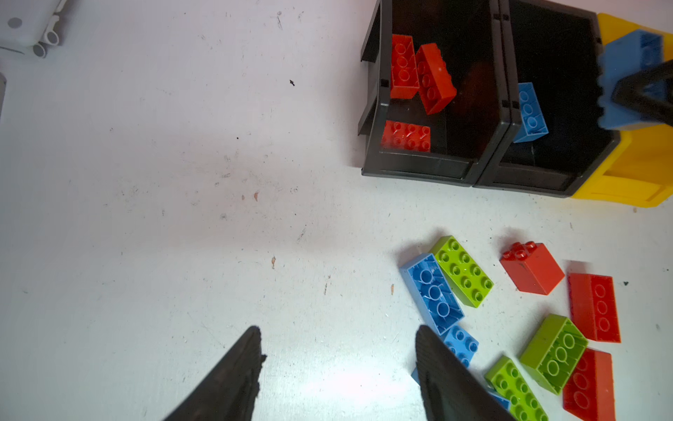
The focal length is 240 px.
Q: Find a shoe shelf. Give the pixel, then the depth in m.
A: Not visible.
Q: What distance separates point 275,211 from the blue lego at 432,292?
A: 0.173 m.
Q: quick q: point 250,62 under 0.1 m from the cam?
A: No.
